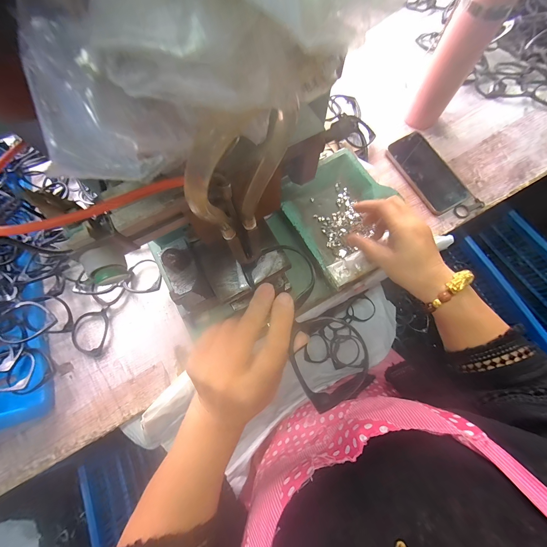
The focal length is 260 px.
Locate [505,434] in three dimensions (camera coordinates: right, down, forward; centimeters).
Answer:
(18.8, 13.0, 21.0)

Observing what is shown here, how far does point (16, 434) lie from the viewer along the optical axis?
0.385 metres

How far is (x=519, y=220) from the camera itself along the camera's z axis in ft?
2.622

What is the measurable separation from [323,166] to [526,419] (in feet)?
1.240

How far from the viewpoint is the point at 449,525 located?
17.6 centimetres

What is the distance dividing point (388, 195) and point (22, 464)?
0.670 m

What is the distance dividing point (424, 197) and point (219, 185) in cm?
45.1

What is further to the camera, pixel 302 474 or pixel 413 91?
pixel 413 91

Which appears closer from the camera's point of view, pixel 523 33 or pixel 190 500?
pixel 190 500

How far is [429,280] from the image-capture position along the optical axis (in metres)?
0.296

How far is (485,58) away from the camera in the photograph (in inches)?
20.35

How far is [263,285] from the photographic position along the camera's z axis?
232 mm

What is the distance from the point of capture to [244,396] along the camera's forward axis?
0.202m

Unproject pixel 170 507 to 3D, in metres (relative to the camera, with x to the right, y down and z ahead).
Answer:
(-0.094, 0.213, 0.236)

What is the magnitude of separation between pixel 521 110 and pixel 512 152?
10.9 centimetres

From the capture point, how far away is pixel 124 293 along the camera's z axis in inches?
16.95

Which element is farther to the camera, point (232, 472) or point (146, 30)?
point (232, 472)

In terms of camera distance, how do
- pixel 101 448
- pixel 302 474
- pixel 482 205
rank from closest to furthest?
pixel 302 474 → pixel 482 205 → pixel 101 448

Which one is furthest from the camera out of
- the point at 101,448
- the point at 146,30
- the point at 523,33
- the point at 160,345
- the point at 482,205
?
the point at 101,448

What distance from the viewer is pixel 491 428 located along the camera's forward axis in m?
0.220

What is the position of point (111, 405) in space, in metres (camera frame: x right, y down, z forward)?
(-0.247, 0.200, 0.394)

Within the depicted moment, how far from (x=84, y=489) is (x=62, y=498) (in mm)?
147

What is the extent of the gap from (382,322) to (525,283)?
0.717m
